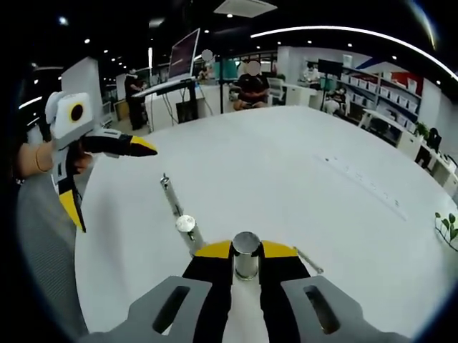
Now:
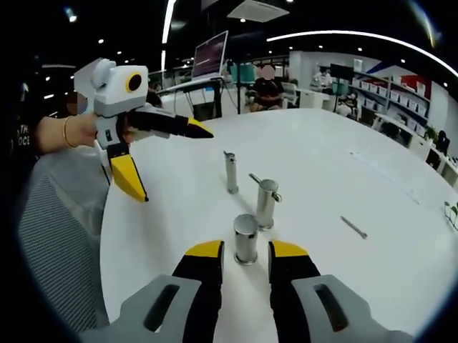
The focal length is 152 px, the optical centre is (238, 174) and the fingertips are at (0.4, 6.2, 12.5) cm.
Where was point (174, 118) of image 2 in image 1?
[119, 140]
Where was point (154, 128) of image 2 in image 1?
[104, 150]
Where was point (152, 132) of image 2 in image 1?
[103, 154]
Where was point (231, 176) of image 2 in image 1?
[172, 199]
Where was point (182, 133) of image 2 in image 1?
[127, 153]
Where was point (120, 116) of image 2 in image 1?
[71, 145]
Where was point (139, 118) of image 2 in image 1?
[89, 142]
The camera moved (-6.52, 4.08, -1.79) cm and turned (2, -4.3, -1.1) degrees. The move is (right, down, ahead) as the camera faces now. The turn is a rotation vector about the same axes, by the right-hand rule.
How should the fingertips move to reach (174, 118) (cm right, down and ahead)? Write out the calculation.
Match in image 1: (119, 140)
Lens distortion: too large to triangulate
Depth ≈ 20.3 cm
Right of the camera ≈ -9.5 cm
Down from the camera ≈ -8.4 cm
From the fingertips = (right, down, depth) − fingertips = (-9.5, -8.4, 20.3) − (0.4, 6.2, 12.5) = (-9.9, -14.6, 7.8) cm
If I closed now, would that point be between the fingertips? no
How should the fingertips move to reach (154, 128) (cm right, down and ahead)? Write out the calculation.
Match in image 1: (104, 150)
Lens distortion: too large to triangulate
Depth ≈ 19.8 cm
Right of the camera ≈ -12.8 cm
Down from the camera ≈ -7.0 cm
From the fingertips = (right, down, depth) − fingertips = (-12.8, -7.0, 19.8) − (0.4, 6.2, 12.5) = (-13.2, -13.2, 7.3) cm
If I closed now, would that point be between the fingertips? no
